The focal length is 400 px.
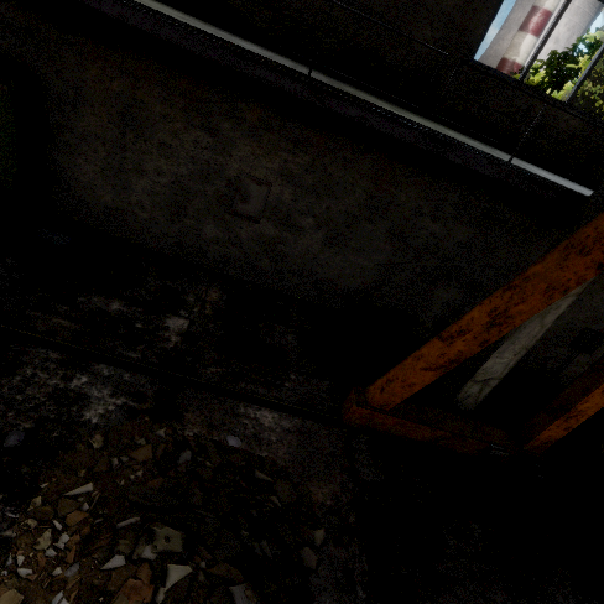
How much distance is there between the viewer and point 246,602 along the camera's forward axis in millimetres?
3188

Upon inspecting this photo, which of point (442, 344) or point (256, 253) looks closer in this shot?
point (442, 344)

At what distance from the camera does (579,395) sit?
17.3 ft

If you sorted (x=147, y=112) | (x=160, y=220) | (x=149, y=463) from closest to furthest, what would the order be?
(x=149, y=463) → (x=147, y=112) → (x=160, y=220)

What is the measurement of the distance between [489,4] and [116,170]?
6550mm

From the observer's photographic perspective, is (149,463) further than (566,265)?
Yes

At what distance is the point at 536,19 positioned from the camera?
6925 cm

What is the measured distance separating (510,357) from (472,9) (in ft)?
16.9

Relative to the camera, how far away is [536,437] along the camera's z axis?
589 cm

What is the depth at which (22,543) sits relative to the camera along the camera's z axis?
333 centimetres

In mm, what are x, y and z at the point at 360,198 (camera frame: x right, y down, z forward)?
(1086, -1933, 7660)

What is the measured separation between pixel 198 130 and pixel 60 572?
6.52 meters

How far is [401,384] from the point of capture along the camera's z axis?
5.25 metres

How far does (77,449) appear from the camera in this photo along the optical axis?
4.20m

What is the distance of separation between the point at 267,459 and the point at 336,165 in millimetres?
5172

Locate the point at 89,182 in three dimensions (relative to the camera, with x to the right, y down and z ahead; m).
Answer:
(-4.02, -2.24, 7.43)

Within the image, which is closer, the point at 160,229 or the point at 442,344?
the point at 442,344

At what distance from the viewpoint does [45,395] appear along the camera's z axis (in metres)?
4.60

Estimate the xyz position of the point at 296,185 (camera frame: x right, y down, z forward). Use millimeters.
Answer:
(-127, -2159, 7511)

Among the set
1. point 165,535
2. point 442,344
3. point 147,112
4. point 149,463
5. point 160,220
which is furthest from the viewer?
point 160,220

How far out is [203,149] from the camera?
7.16m

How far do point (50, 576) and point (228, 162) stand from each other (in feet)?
21.0

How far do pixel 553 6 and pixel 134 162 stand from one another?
287 ft
